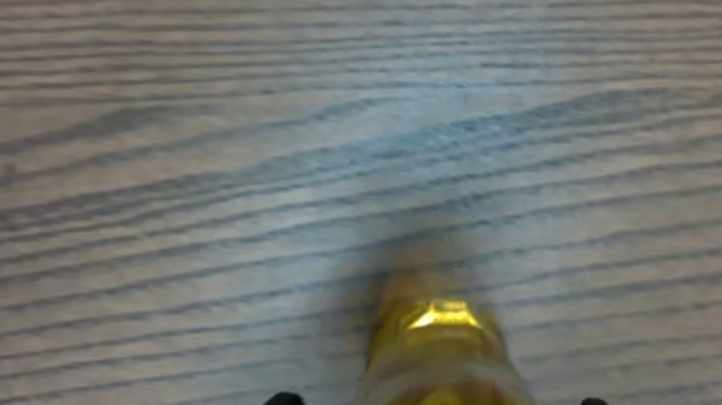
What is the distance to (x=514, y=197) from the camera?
7.44 inches

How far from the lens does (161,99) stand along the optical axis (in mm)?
199

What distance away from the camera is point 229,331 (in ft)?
0.637

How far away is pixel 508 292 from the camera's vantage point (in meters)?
0.187

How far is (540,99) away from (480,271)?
0.061 meters

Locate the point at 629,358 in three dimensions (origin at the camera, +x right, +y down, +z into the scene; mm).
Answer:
(91, 53, 183)

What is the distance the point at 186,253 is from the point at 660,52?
17.4 centimetres

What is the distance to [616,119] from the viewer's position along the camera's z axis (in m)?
0.187

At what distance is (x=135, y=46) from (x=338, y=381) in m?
0.129

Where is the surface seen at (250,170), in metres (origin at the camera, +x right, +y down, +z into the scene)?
(-0.035, -0.010, 0.196)

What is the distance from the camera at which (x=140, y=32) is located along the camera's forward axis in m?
0.201

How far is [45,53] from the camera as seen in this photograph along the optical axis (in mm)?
203

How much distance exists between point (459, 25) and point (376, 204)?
6.6 cm

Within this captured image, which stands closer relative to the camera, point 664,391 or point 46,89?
point 664,391

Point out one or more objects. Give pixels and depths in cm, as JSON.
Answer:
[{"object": "bench", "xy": [613, 82], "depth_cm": 18.8}]

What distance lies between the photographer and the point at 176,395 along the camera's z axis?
194 millimetres
